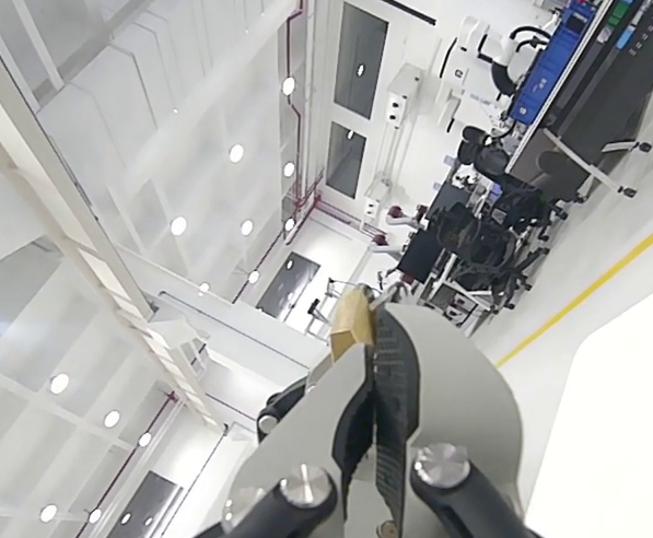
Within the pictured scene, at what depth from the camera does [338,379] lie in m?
0.136

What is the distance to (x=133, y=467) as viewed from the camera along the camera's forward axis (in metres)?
7.083

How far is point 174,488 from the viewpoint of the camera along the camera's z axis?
706.3 cm

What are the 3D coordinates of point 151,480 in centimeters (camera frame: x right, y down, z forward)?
(-248.1, 294.7, 709.2)

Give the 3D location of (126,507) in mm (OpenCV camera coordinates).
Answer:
(-2797, 3278, 6905)

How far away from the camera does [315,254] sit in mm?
7926

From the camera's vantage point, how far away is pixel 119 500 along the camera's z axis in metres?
6.916

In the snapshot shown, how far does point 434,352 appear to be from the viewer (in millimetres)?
123

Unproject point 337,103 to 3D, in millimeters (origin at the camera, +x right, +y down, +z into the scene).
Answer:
(176, -2352, 7639)

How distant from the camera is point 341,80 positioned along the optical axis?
7485 mm

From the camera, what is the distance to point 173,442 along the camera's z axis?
735.0 cm

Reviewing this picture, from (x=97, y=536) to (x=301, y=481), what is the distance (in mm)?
8134

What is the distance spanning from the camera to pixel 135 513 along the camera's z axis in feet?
22.579
